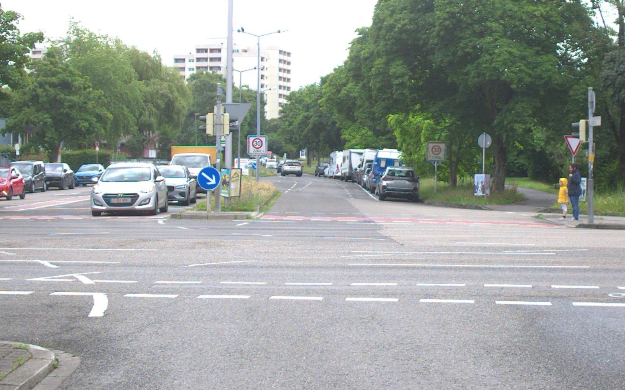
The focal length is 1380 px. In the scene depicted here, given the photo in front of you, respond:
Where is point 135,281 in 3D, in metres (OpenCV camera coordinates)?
(-1.94, 0.94, 15.12)

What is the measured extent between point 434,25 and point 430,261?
38.7 metres

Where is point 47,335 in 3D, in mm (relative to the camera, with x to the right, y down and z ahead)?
(-2040, 1080, 10637)

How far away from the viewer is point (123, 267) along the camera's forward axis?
56.7ft

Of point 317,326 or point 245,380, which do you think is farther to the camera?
point 317,326

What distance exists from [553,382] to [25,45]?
3758 centimetres

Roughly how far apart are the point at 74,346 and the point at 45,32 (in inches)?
1443

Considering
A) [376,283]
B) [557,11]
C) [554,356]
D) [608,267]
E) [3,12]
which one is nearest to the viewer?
[554,356]

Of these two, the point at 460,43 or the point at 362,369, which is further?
the point at 460,43

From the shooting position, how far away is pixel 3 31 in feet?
138

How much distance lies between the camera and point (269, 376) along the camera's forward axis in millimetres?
8961

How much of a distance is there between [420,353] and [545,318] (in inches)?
87.1

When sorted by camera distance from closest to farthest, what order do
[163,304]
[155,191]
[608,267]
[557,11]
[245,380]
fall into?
[245,380] < [163,304] < [608,267] < [155,191] < [557,11]

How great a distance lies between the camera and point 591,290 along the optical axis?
1417 cm

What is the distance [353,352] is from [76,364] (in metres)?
1.96

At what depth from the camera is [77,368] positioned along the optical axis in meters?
9.25

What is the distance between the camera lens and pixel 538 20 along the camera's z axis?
182ft

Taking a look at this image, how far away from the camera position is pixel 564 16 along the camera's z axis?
54602mm

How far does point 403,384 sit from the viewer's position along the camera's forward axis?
8.66m

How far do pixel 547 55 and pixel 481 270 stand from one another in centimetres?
3869

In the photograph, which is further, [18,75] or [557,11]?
[557,11]

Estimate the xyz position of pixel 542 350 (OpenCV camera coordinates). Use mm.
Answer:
(1659, 1116, 9919)

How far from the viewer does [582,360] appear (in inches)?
376
